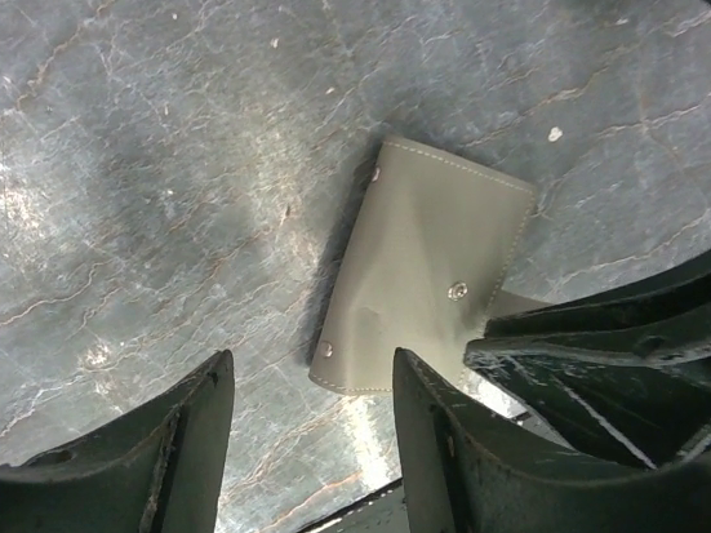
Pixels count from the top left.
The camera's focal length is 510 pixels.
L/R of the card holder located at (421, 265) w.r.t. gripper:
Right.
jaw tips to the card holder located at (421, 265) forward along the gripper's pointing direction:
0.062 meters.
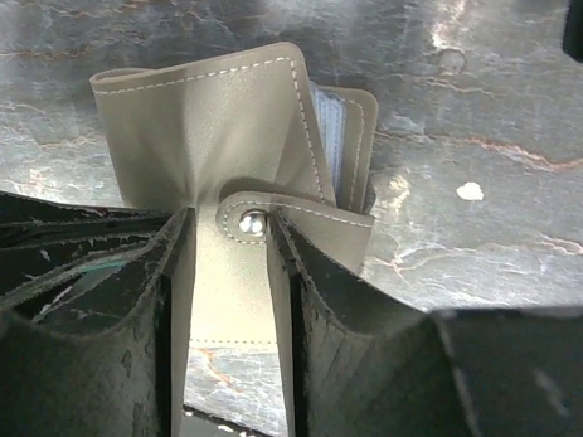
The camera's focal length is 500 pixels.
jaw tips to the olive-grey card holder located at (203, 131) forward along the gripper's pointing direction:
0.015 meters.
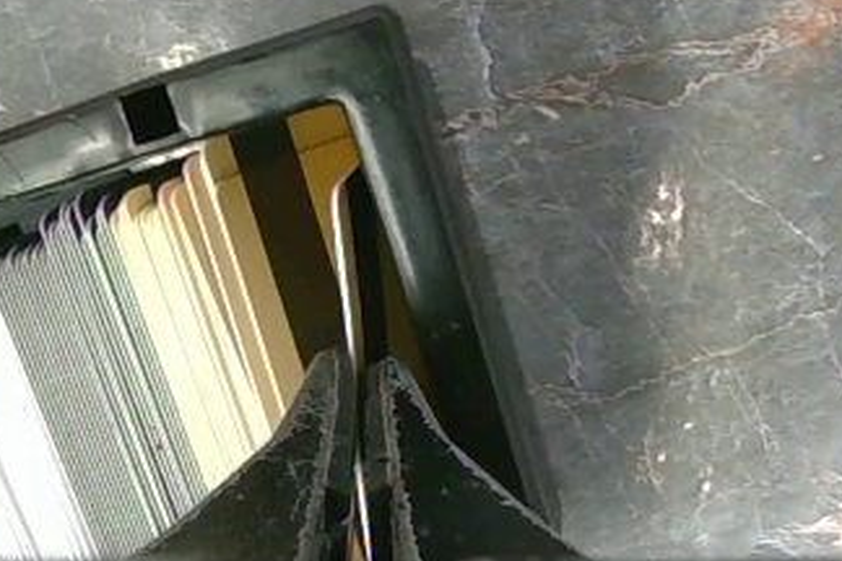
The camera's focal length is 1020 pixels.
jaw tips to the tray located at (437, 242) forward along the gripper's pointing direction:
0.011 meters.
